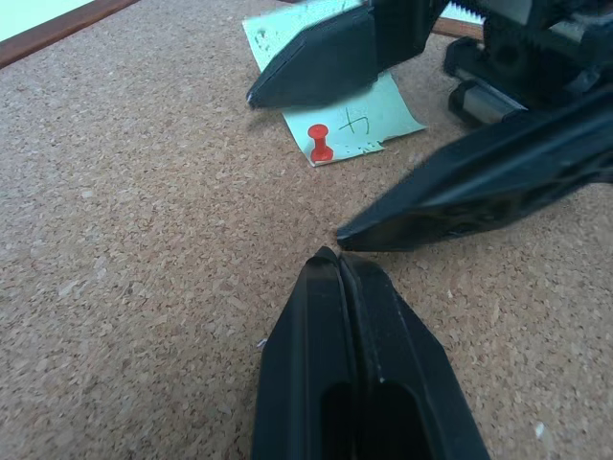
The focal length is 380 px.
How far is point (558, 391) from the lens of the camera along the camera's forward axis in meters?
0.087

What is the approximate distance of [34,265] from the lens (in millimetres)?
105

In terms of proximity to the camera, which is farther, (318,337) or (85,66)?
(85,66)

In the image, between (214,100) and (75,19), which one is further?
(75,19)

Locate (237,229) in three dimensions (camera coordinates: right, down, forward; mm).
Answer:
(-21, -1, 114)

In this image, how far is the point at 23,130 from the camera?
0.468 feet

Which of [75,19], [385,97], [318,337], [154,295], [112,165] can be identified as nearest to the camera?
[318,337]

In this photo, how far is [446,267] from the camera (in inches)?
4.24

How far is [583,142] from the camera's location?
0.265ft

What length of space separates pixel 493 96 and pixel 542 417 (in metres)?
0.095

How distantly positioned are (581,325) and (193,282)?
0.103 metres

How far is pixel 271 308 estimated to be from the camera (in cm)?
9.8

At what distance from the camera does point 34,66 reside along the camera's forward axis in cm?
17.3

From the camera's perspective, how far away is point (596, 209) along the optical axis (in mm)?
123

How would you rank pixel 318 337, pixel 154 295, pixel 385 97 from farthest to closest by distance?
1. pixel 385 97
2. pixel 154 295
3. pixel 318 337

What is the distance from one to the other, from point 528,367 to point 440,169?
5.3 cm

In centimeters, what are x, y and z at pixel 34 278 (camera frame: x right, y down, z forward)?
(-7.5, 1.3, 10.2)

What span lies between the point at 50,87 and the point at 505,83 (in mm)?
180

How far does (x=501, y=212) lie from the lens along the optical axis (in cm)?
8.7

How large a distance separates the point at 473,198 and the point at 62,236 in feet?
0.372

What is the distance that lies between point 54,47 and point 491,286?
0.223 metres

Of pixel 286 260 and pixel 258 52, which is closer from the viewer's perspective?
pixel 286 260

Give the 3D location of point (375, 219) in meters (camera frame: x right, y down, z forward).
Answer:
(0.016, -0.003, 0.087)
